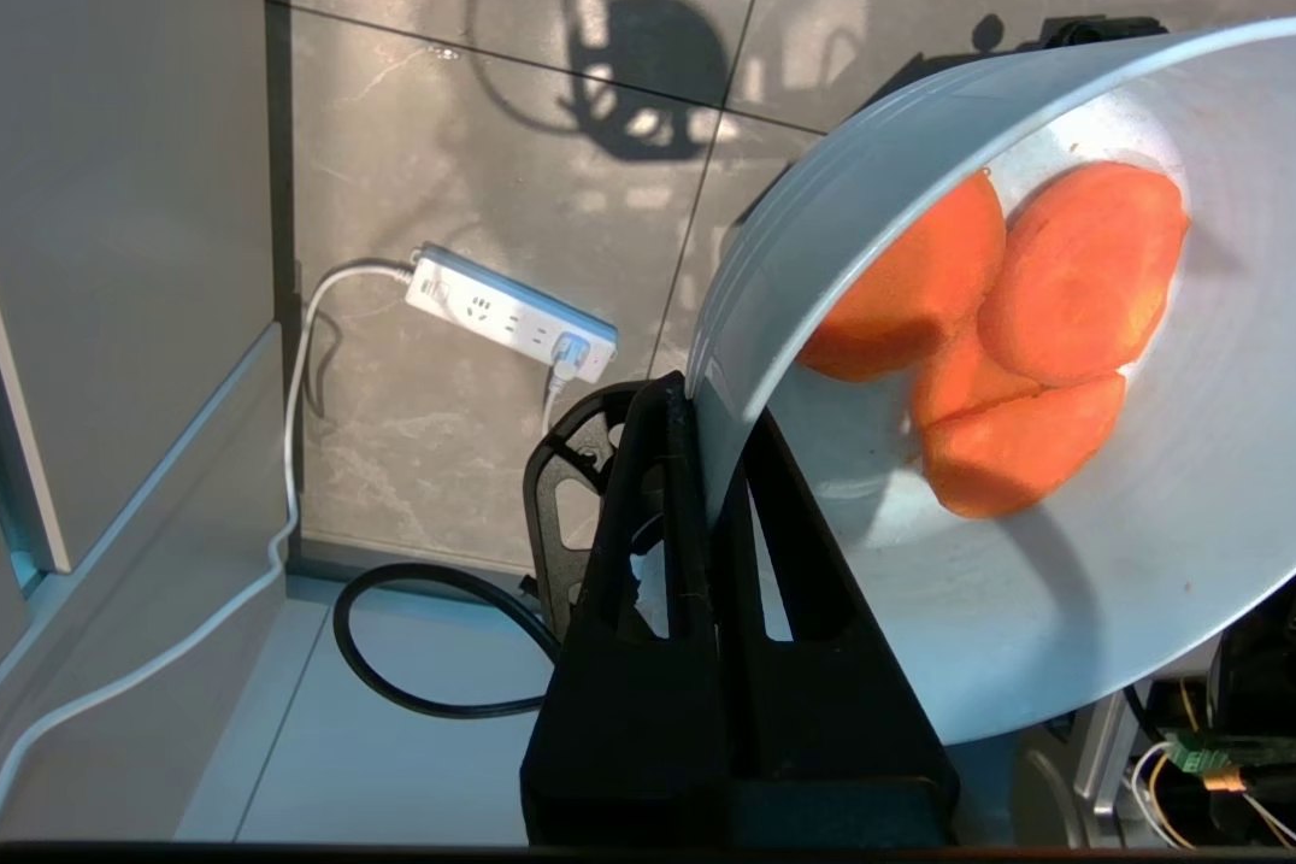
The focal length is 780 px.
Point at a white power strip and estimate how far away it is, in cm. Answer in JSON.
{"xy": [512, 313], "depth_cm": 76.5}
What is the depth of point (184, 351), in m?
0.527
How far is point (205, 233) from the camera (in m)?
0.524
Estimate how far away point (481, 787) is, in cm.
78.5
